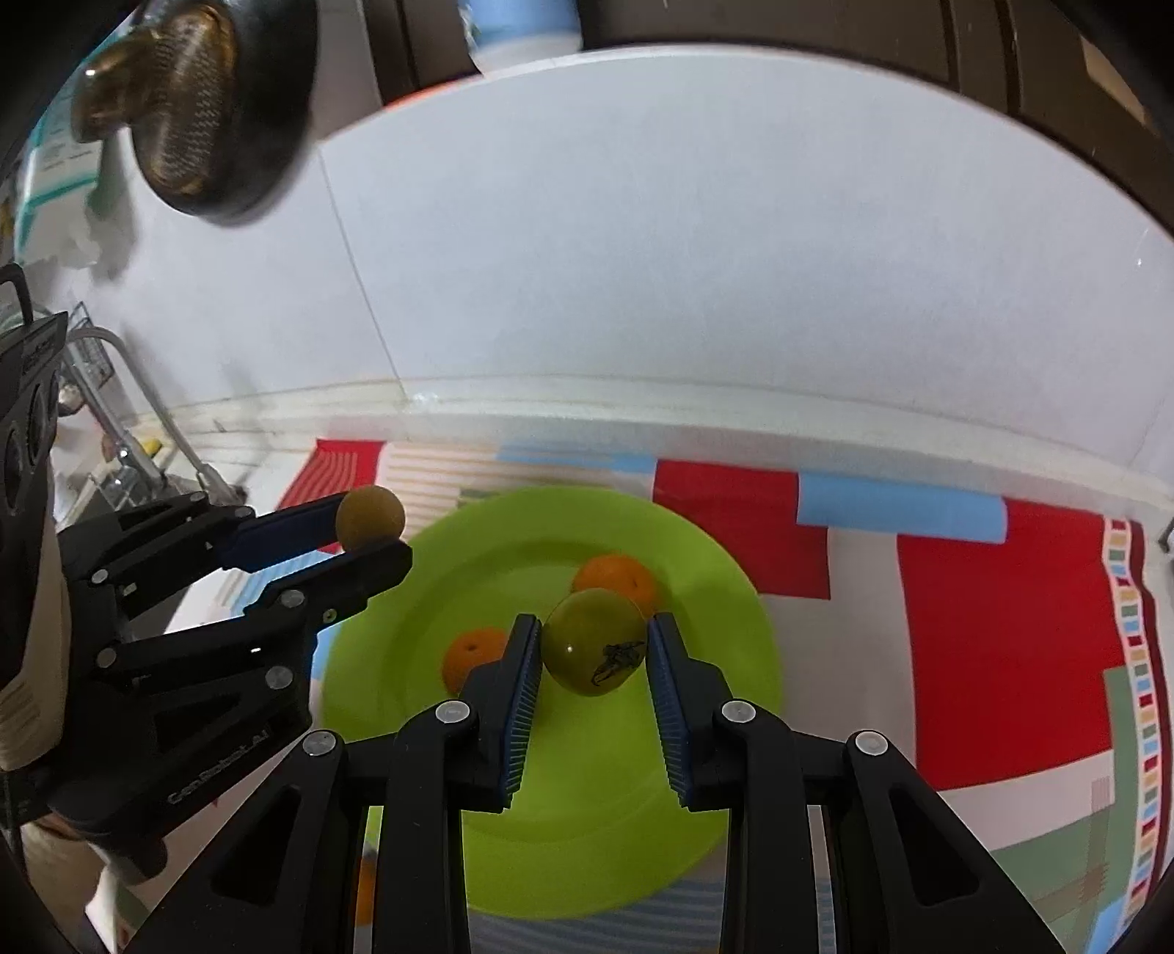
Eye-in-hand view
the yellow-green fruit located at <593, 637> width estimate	2.7cm
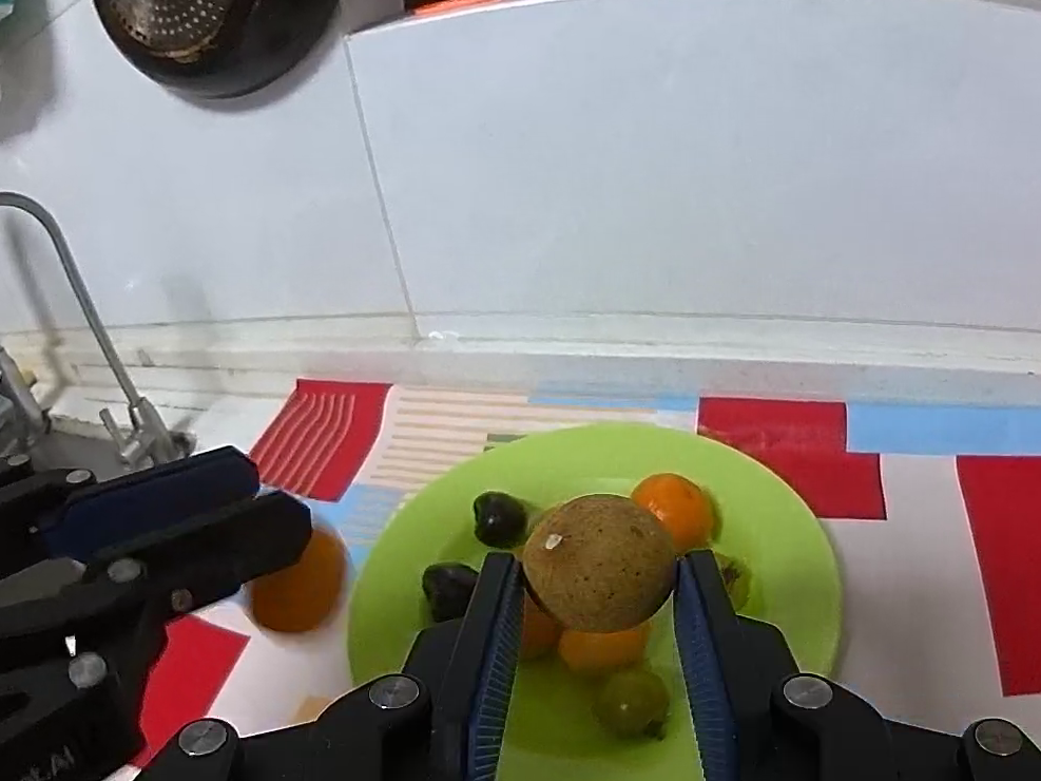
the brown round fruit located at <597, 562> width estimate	2.5cm
